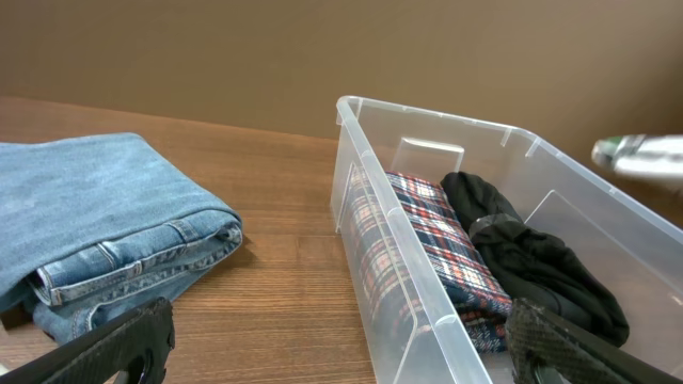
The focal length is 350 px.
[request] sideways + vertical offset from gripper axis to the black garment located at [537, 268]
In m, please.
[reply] To line the gripper up with the black garment located at [537, 268] in its own frame, it should move 0.175 m right and 0.125 m down.
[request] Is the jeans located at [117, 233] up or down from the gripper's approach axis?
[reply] In the gripper's frame, the vertical direction toward the jeans located at [117, 233] is down.
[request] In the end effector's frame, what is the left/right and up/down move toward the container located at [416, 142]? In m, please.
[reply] The alignment correction needed for the container located at [416, 142] in the gripper frame is 0.093 m right and 0.065 m down.
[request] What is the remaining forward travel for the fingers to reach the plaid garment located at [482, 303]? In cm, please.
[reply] 14.3 cm forward.
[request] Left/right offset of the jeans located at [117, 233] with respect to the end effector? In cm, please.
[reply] It comes to 17.3 cm left.
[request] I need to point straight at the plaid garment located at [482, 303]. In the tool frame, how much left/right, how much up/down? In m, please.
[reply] The in-plane displacement from the gripper axis to the plaid garment located at [482, 303] amounts to 0.115 m right and 0.133 m down.
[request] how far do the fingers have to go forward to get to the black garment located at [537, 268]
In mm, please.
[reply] Roughly 179 mm ahead of the tips.
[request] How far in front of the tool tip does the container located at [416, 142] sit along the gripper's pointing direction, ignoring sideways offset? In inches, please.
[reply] Roughly 14.0 in ahead of the tips.
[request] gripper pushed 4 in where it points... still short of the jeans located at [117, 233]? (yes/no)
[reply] Yes.
